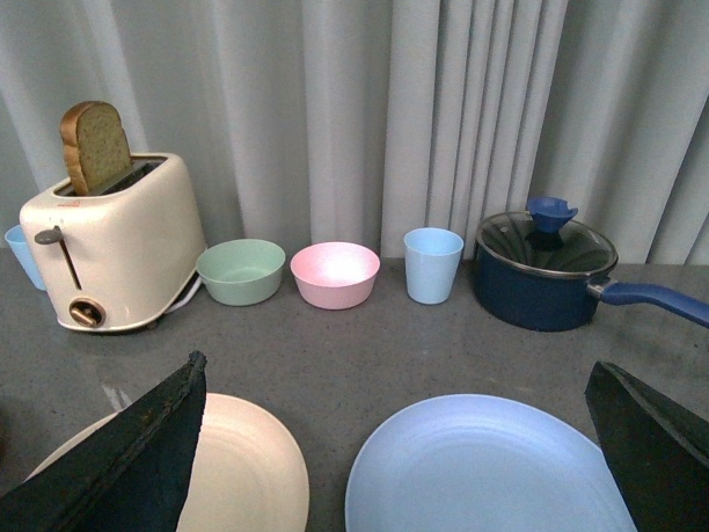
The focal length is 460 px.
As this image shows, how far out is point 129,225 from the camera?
48.8 cm

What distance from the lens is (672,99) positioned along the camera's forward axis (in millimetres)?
583

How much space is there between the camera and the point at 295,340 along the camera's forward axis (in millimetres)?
538

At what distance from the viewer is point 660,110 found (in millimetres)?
598

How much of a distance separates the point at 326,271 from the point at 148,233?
0.776 ft

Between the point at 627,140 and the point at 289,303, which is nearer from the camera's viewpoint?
the point at 289,303

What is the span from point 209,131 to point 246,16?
0.555ft

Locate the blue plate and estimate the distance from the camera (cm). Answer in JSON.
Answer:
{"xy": [481, 480], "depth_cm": 37.9}

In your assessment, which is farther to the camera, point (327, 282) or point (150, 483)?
point (327, 282)

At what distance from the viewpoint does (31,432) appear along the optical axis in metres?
0.42

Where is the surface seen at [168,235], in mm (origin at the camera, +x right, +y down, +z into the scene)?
(-228, -37, 565)

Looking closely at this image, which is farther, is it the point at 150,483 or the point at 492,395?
the point at 492,395

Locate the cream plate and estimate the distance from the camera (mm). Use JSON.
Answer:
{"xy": [239, 475], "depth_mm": 374}

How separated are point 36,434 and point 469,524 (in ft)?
1.28

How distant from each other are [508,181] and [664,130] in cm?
20.4

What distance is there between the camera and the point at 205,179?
691 millimetres

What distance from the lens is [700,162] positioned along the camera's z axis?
61.7cm

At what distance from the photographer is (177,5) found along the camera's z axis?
0.57 metres

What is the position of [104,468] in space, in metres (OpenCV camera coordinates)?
(-0.036, 0.029, 0.066)
